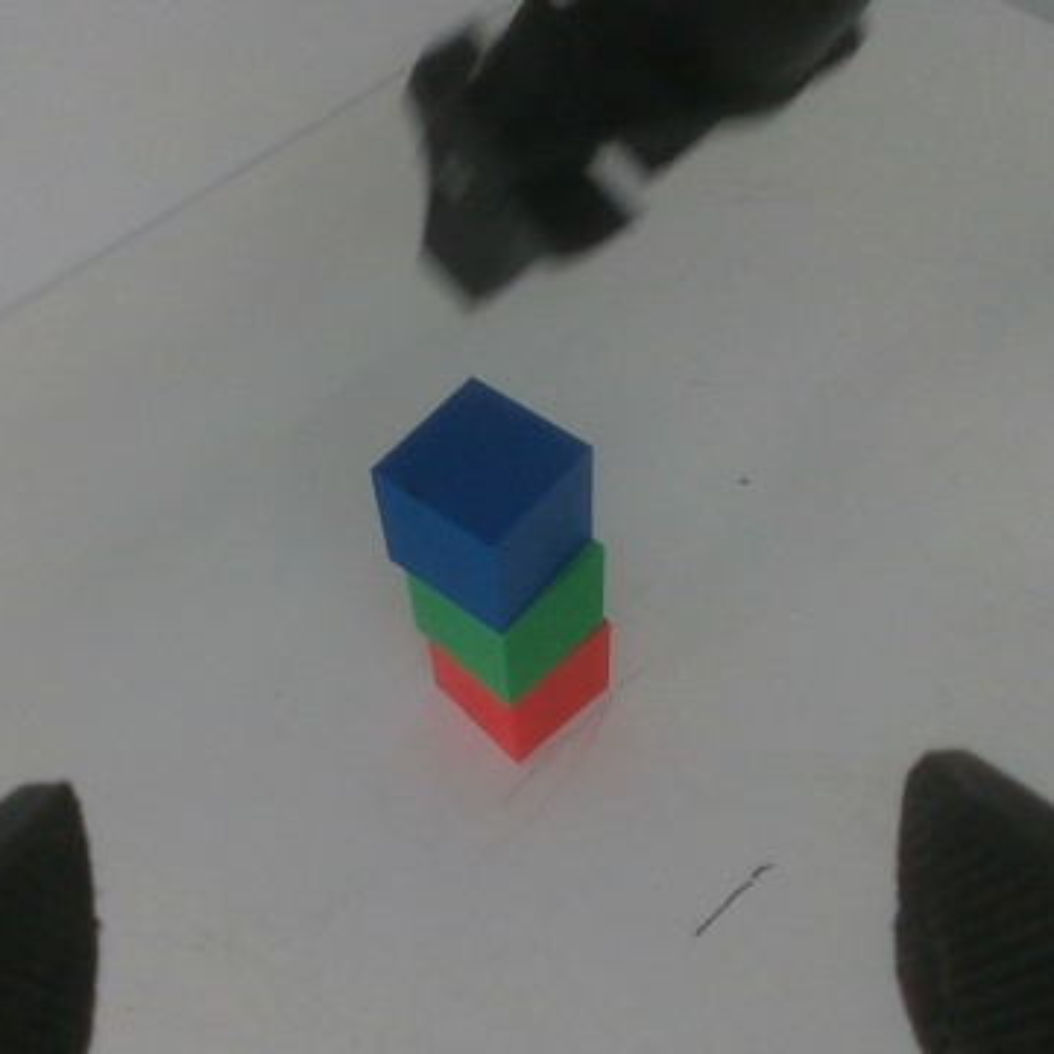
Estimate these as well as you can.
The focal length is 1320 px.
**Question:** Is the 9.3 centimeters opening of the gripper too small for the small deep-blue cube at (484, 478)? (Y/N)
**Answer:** N

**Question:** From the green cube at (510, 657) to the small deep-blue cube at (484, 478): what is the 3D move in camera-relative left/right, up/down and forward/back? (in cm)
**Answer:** Left 1.0 centimeters, up 6.0 centimeters, back 3.6 centimeters

